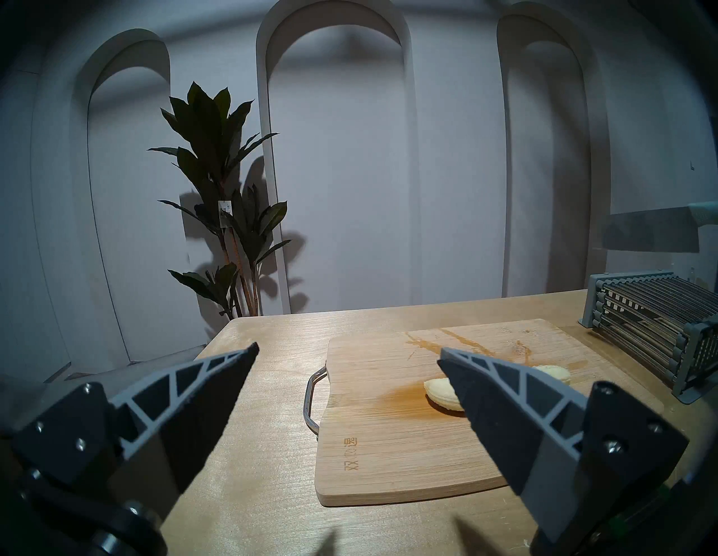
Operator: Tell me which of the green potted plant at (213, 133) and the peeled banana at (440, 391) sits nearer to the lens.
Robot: peeled banana
